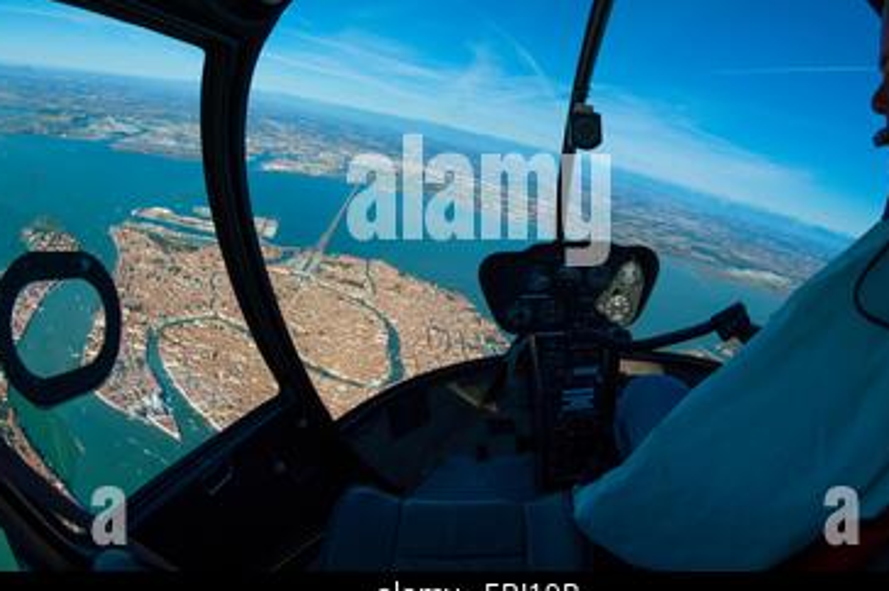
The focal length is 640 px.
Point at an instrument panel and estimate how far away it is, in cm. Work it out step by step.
Position in the image: (570, 345)
Edges: (565, 245), (575, 482)
Span in pixels = √((575 - 565)² + (482 - 245)²) = 237 px
Real span ≈ 60.8 cm
Depth = focal length · real span / span in pixels = 640 · 60.8 / 237 = 164.2 cm
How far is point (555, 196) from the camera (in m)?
2.23
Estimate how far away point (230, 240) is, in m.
1.52
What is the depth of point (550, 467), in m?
1.40
